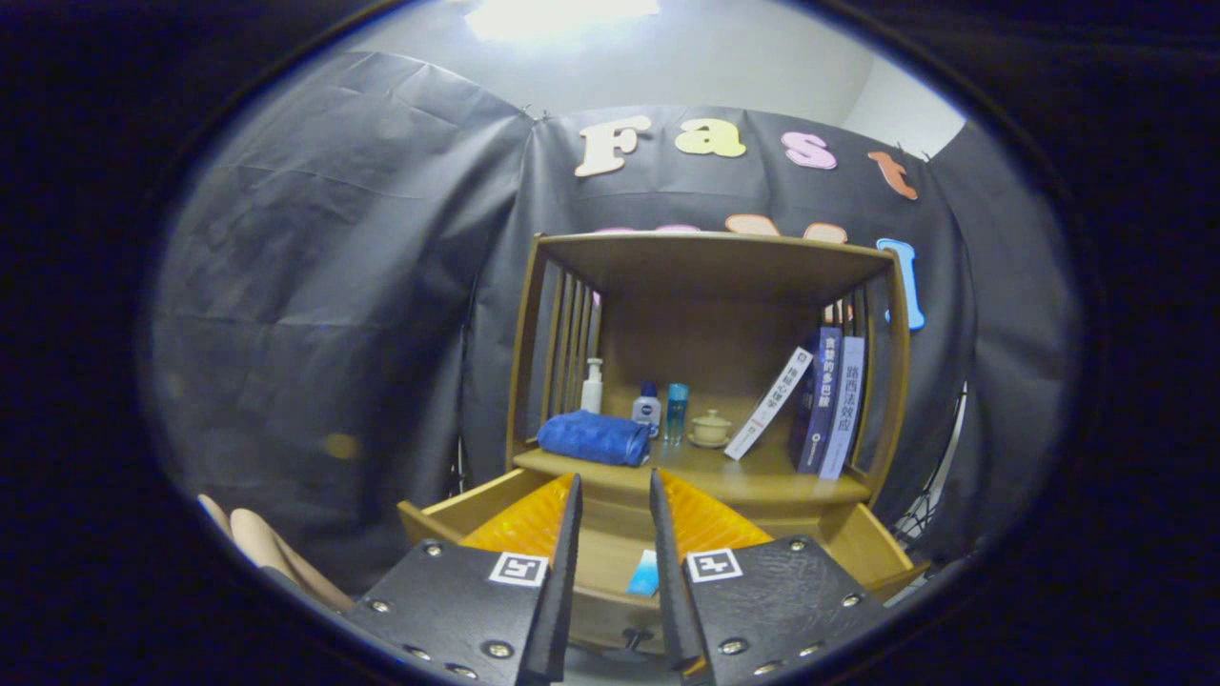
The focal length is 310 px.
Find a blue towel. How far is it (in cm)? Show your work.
Location: (591, 436)
Edge pixels: (542, 426), (648, 447)
Size in the image = √((648 - 542)² + (447 - 426)²) = 108 px
True size ≈ 16.4 cm
Distance = focal length × true size / size in the image = 310 × 16.4 / 108 = 47.1 cm
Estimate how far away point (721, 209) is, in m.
0.742
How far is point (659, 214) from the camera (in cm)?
79.6
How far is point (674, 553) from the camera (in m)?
0.073
